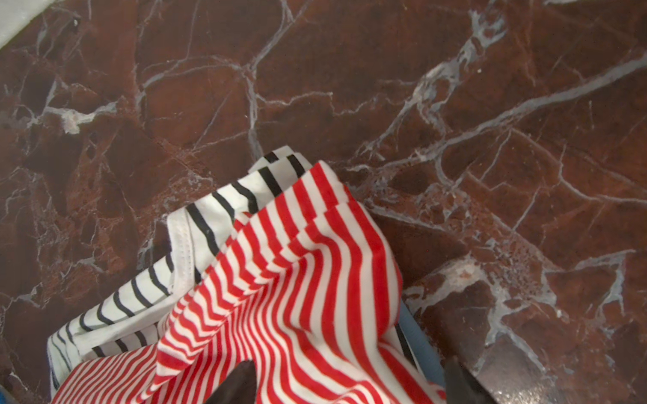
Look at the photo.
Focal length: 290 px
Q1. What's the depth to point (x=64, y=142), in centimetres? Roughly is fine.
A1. roughly 28 centimetres

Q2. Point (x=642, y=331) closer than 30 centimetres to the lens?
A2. yes

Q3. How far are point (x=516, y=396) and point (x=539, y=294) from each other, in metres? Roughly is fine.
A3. roughly 0.06 metres

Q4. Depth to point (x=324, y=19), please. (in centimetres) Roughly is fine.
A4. roughly 20 centimetres

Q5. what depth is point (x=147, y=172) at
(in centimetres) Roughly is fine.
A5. roughly 25 centimetres

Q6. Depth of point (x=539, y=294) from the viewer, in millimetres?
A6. roughly 157 millimetres

